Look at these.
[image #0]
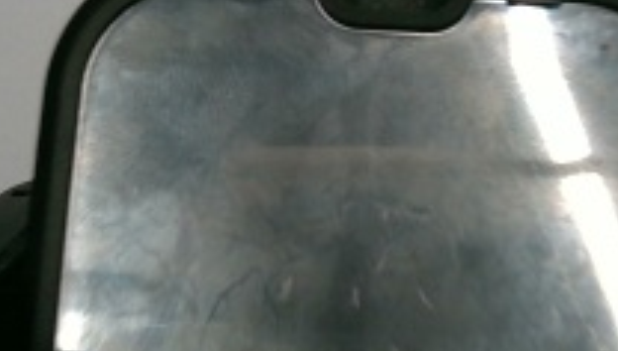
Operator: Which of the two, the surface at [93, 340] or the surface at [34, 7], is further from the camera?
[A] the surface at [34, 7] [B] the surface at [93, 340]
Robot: A
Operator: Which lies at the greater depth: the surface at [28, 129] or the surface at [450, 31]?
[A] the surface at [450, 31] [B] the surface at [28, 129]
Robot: B
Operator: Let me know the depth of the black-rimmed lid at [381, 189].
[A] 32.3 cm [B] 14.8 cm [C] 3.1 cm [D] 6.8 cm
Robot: D
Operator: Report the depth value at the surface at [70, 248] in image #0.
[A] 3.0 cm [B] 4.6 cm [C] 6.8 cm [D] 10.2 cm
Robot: C
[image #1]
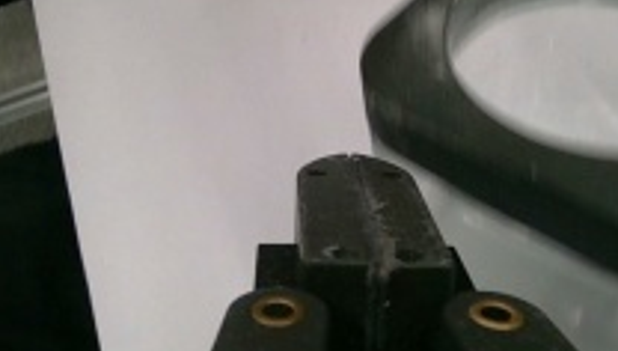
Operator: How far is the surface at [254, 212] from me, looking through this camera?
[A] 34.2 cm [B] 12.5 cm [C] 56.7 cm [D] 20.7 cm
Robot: D
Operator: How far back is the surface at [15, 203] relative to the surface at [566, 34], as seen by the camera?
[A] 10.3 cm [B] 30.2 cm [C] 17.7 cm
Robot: A
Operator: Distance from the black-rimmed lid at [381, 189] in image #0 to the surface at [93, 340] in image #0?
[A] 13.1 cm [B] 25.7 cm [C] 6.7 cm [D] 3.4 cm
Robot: D
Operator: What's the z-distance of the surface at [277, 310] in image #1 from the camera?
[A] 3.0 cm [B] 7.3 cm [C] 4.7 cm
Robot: B
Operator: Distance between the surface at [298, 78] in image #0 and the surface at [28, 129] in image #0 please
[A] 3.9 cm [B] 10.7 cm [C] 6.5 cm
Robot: B
